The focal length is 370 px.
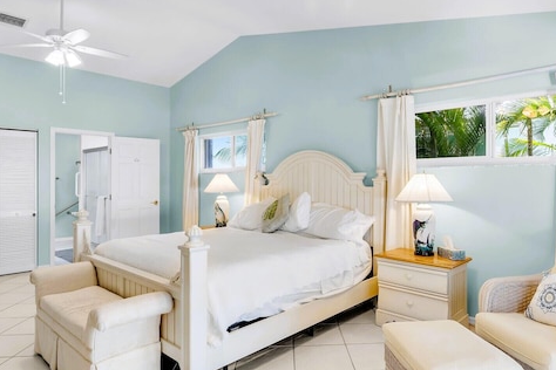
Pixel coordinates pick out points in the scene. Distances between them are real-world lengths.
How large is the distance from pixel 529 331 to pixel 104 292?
281cm

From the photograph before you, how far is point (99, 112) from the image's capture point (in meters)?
5.89

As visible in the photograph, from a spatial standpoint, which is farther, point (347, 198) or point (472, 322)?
point (347, 198)

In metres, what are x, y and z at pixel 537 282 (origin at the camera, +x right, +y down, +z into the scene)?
(1.73, 0.65, 2.32)

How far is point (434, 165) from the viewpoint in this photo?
11.1ft

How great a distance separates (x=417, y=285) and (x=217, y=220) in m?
2.77

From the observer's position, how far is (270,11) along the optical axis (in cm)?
384

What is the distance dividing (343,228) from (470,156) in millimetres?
1343

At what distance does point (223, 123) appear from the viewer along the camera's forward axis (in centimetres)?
546

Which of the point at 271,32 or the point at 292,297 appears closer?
the point at 292,297

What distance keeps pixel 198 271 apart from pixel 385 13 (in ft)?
9.30

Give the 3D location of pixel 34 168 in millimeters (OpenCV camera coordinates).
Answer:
(-3279, -238, 5439)

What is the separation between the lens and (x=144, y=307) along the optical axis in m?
2.23

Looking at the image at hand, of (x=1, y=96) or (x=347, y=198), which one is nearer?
(x=347, y=198)

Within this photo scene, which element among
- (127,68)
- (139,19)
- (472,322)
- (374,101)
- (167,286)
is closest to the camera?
(167,286)

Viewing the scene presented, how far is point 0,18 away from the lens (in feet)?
13.3

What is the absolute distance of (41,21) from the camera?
14.3 feet

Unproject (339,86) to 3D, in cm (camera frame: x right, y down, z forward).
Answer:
(70, -111, 408)

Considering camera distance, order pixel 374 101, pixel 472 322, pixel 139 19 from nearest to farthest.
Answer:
pixel 472 322, pixel 374 101, pixel 139 19

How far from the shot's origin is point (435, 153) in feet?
11.3

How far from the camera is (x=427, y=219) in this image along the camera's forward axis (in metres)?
3.05

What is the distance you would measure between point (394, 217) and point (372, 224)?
242 mm

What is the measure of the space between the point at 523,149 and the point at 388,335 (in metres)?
2.01
